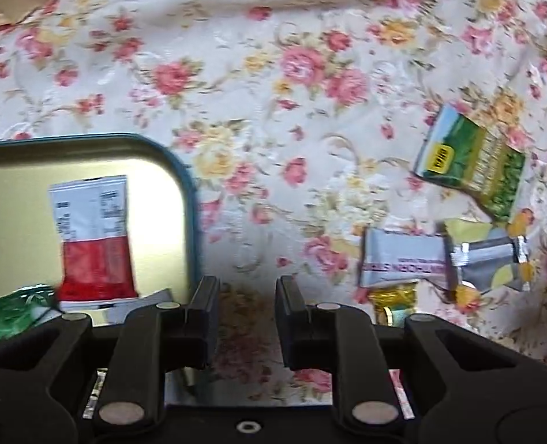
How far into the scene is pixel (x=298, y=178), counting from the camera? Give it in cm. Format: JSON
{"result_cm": 24.6}

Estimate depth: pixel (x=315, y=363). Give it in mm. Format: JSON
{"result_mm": 102}

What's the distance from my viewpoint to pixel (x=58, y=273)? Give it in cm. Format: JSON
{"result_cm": 22.7}

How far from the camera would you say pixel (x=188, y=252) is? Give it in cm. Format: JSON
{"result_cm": 23.2}

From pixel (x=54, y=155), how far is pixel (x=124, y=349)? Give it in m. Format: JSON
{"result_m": 0.188}

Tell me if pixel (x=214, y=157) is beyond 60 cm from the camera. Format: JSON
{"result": false}

